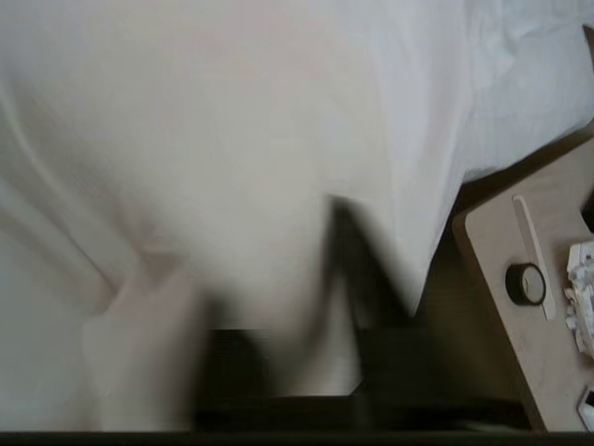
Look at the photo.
* **distance from camera to the surface at <539, 188>:** 660 mm
* **farthest of the surface at <571, 236> and the surface at <539, 117>:** the surface at <571, 236>
* **depth at the bedside desk at <505, 229>:** 585 mm
* **farthest of the surface at <525, 101> and the surface at <498, 187>:** the surface at <498, 187>
* **the surface at <508, 368> camera distance:** 575 mm
* **distance camera to the surface at <547, 244>:** 647 mm
* **Distance (the surface at <508, 368>, the bedside desk at <505, 229>):** 194 mm
* **distance between the surface at <539, 188> and the surface at <525, 101>:** 195 mm
